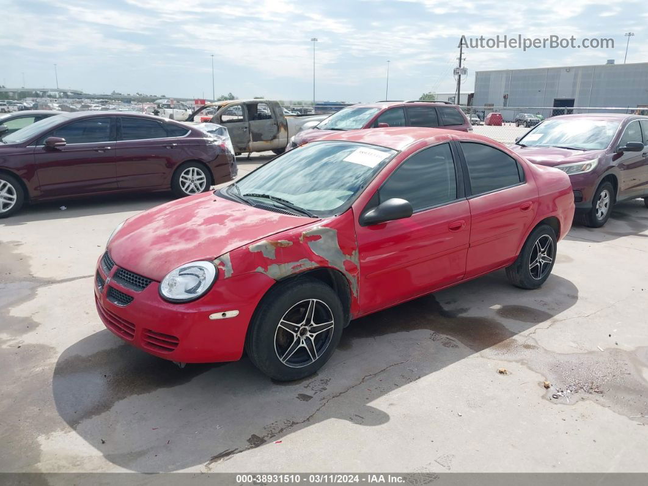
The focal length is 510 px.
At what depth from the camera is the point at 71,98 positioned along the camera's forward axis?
4119cm

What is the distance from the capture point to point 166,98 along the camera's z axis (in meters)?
40.8

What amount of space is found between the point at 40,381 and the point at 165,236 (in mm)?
1277

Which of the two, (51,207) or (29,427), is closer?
(29,427)

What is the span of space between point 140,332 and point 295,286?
994 millimetres

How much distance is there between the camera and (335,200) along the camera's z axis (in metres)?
3.74

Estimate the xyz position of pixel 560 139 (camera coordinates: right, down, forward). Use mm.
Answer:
(4011, -1760, 8703)

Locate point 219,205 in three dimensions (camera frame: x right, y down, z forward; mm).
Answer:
(-822, -294, 4051)

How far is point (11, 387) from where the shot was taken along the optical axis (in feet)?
11.1

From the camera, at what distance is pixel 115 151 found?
8343mm

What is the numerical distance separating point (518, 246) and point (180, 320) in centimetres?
333

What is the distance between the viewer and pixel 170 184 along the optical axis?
9.09 metres

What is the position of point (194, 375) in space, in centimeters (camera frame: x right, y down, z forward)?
(-90, 92, 357)

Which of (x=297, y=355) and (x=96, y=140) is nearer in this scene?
(x=297, y=355)

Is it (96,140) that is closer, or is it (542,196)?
(542,196)

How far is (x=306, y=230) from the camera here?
340 centimetres

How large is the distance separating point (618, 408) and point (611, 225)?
5945 mm

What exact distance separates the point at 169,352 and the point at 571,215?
4432mm

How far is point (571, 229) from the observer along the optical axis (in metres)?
7.99

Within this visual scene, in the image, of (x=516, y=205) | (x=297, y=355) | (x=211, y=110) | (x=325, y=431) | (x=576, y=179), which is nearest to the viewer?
(x=325, y=431)

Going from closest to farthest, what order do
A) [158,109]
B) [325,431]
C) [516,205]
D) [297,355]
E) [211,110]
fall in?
1. [325,431]
2. [297,355]
3. [516,205]
4. [211,110]
5. [158,109]

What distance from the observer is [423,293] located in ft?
13.8

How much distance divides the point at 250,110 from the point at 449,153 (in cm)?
1099
